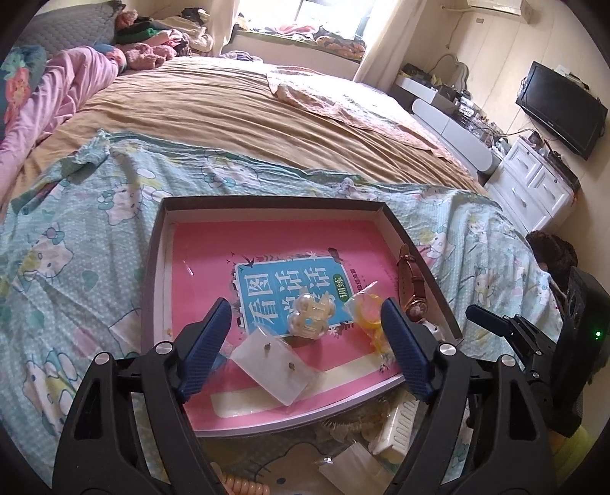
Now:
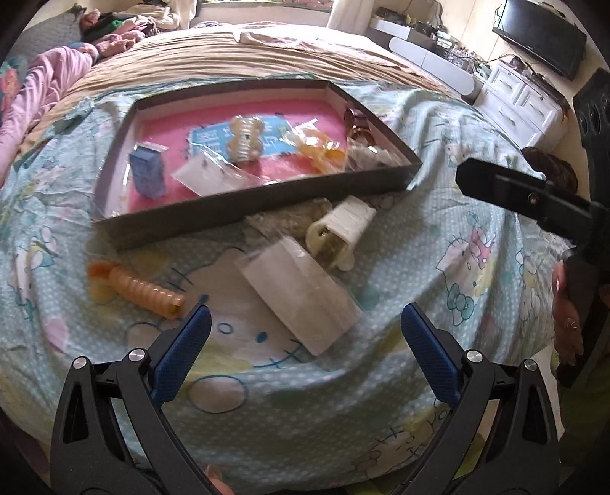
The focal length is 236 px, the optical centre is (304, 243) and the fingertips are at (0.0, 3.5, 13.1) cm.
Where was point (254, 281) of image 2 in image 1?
[328, 475]
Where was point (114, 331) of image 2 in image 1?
out of view
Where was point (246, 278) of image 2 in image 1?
[321, 472]
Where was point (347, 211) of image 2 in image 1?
[403, 416]
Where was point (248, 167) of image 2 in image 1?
[309, 348]
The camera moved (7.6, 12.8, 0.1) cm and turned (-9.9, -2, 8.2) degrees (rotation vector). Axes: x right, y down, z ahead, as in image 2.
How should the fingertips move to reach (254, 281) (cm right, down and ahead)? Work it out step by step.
Match in image 1: (328, 475)
Lens distortion: too large to triangulate
Estimated depth ≈ 13.8 cm
Right of the camera = (x − centre x) × depth ÷ focal length = (254 − 304) × 13.8 ÷ 236 = -2.9 cm
Down from the camera = (y − centre y) × depth ÷ focal length = (281 − 243) × 13.8 ÷ 236 = 2.2 cm
Offset = (right, down, depth) − fingertips = (-2.9, 2.2, 13.8) − (0.0, 3.5, 13.1) = (-2.9, -1.3, 0.7) cm
Is that point where the fingertips would close? maybe
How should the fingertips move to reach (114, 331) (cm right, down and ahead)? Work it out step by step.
Match in image 1: out of view, so can't triangulate
Estimated depth ≈ 11.1 cm
Right of the camera ≈ -12.7 cm
Down from the camera ≈ 5.9 cm
Offset = (right, down, depth) − fingertips = (-12.7, 5.9, 11.1) − (0.0, 3.5, 13.1) = (-12.7, 2.4, -2.0) cm
Is that point where the fingertips would close? no
